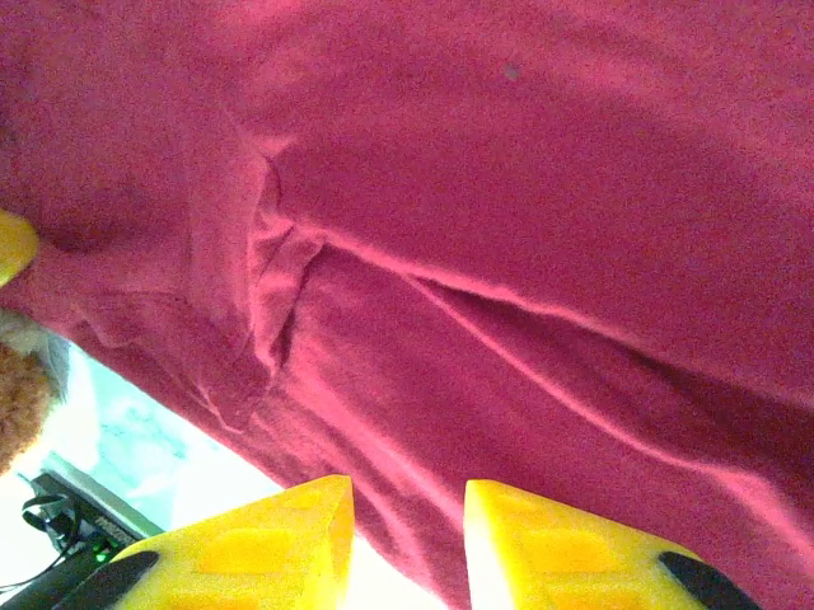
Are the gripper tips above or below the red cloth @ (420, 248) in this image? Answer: below
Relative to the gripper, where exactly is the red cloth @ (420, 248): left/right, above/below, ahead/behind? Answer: 0.2 centimeters right, 3.1 centimeters up, 5.7 centimeters forward
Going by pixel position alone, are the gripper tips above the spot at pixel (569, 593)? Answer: yes
